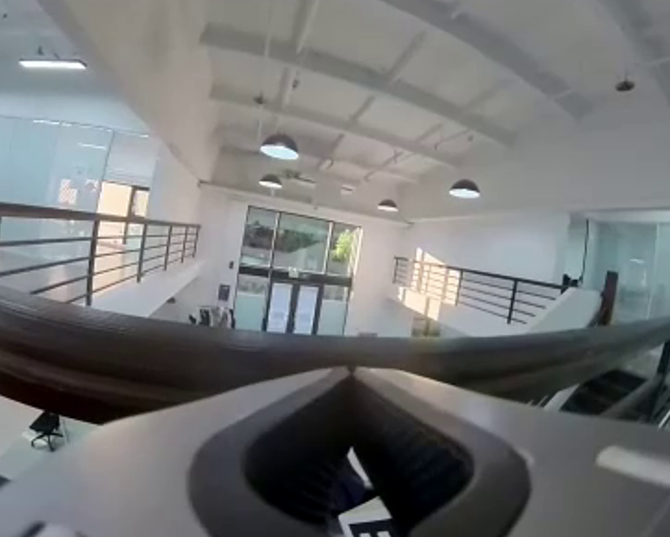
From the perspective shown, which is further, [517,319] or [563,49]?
[517,319]

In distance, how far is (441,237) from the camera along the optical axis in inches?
247.00

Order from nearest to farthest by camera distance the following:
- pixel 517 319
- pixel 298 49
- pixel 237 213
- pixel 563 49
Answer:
pixel 563 49, pixel 298 49, pixel 517 319, pixel 237 213

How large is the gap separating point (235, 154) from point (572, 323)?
7085 mm

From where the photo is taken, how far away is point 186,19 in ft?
7.353

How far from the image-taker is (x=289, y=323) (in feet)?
22.812

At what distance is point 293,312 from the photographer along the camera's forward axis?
272.31 inches

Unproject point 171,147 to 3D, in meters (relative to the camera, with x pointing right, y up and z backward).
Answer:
(-2.421, 1.725, -3.609)

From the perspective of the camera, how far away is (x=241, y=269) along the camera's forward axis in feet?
21.621

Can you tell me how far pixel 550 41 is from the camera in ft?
6.389

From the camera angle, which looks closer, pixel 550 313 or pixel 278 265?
pixel 550 313

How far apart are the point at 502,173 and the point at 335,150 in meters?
3.456

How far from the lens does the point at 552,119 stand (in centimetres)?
335.6

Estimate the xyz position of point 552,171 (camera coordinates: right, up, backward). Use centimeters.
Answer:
(332.1, 143.9, -345.8)

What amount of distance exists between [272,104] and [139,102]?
2580mm

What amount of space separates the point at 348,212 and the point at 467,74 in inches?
157.81

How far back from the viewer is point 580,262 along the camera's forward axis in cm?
415.4

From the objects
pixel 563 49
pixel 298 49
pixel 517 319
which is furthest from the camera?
pixel 517 319

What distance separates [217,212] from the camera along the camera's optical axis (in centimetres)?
631.8

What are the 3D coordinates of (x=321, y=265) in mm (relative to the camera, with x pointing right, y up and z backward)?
(-340, 62, -6831)

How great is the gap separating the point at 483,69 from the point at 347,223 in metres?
4.513

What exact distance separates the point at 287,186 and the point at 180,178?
7.887 feet

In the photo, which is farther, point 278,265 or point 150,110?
point 278,265
